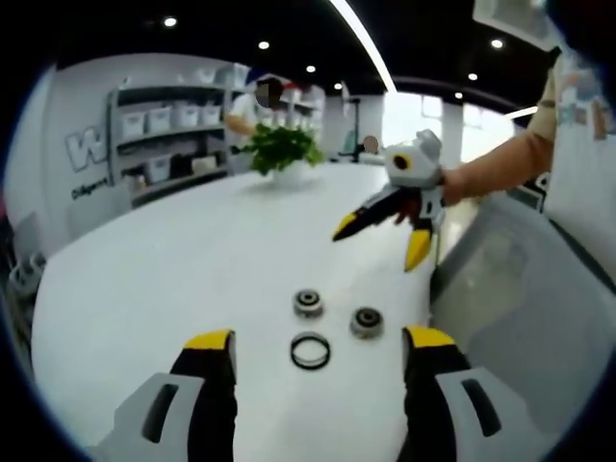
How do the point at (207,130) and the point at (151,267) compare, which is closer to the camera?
the point at (151,267)

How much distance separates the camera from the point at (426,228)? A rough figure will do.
about 223 mm

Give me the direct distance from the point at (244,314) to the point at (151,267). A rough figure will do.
about 269 mm

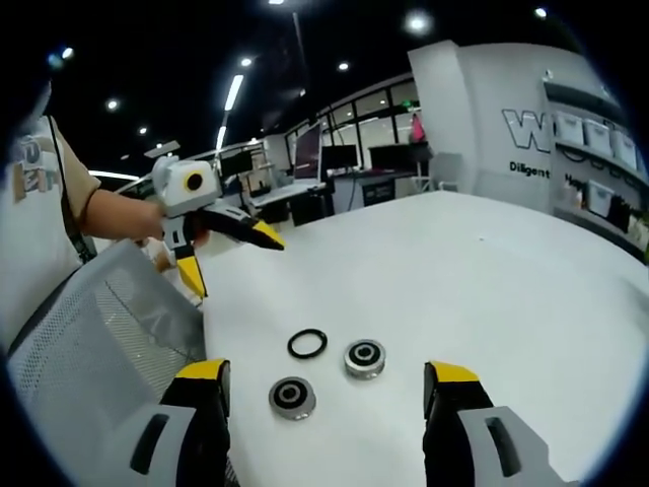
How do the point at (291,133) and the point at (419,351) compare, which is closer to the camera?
the point at (419,351)

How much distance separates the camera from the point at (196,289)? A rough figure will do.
about 204 mm

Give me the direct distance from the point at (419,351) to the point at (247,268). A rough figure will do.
about 376 mm

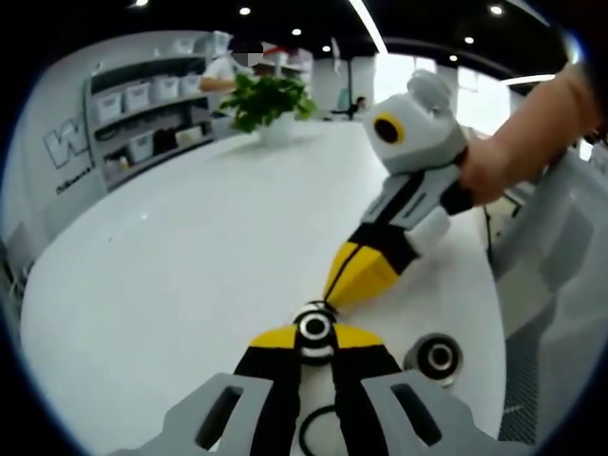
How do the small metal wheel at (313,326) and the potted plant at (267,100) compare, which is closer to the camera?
the small metal wheel

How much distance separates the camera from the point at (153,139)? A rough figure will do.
about 1422 mm

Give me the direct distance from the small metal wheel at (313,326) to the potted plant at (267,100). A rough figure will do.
about 686 mm

